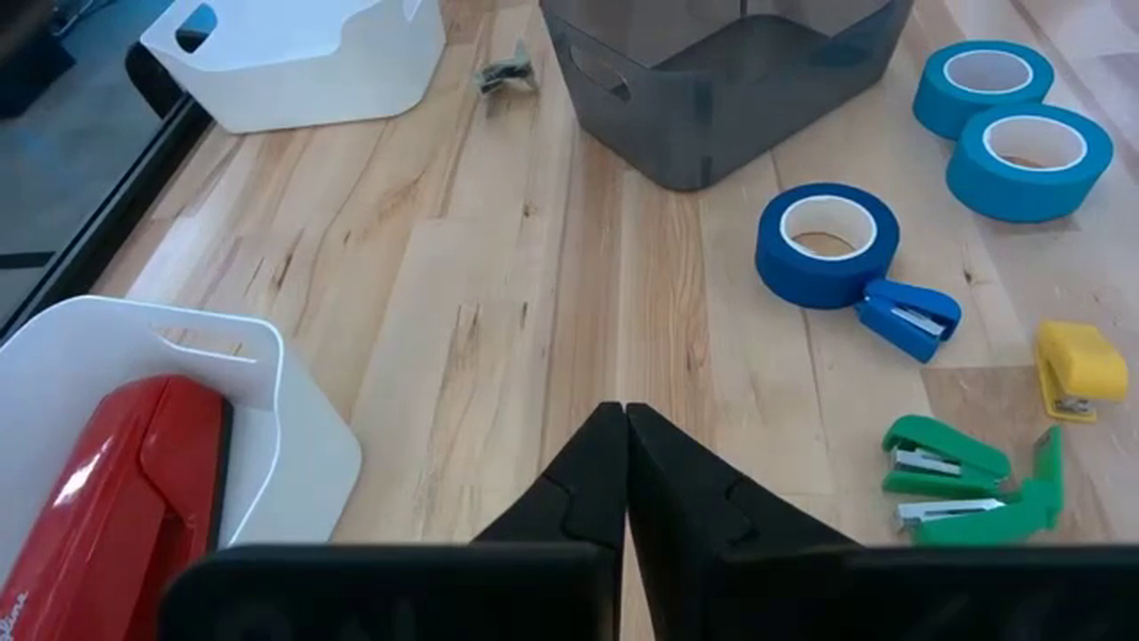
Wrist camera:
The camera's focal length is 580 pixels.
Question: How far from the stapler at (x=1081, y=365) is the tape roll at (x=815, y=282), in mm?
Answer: Approximately 99 mm.

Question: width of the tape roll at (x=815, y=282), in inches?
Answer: Approximately 2.3 in.

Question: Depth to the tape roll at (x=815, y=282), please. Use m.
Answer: Close to 0.261 m.

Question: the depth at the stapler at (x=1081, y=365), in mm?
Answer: About 211 mm.

